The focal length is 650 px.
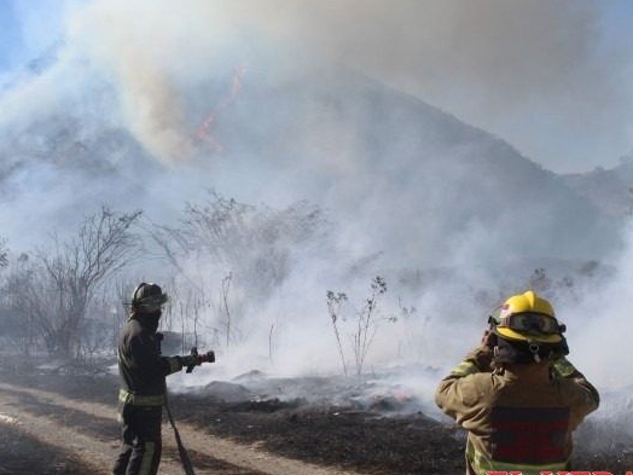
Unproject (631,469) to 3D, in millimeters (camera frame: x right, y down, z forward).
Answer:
(3367, 2483, 6926)

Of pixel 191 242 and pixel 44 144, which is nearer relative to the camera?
pixel 191 242

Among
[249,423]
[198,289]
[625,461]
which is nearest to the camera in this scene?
[625,461]

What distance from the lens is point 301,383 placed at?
51.8ft

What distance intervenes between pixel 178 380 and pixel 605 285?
11479 millimetres

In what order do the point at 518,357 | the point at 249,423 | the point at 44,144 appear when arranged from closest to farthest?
the point at 518,357, the point at 249,423, the point at 44,144

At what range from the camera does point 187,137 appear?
7732 cm

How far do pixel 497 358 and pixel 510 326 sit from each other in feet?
0.48

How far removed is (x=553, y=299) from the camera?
17.5 m

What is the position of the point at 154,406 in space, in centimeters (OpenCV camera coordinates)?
(-141, 147, 562)

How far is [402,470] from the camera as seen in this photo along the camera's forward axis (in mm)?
7666

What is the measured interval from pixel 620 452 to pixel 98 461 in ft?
21.0

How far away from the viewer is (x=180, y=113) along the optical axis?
7668cm

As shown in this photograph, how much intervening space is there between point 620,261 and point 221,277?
1601 cm

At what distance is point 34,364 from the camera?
21.9 meters

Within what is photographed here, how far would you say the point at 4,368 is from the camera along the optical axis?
20.9 meters

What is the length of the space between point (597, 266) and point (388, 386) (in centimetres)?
1319

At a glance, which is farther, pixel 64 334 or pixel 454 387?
pixel 64 334

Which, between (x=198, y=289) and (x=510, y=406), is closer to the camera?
(x=510, y=406)

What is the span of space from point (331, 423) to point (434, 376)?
4639 mm

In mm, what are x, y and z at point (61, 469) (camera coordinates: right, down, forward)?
(-2902, 2635, 7325)

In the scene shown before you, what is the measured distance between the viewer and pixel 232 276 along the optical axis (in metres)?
26.9

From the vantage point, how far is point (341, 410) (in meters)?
11.9
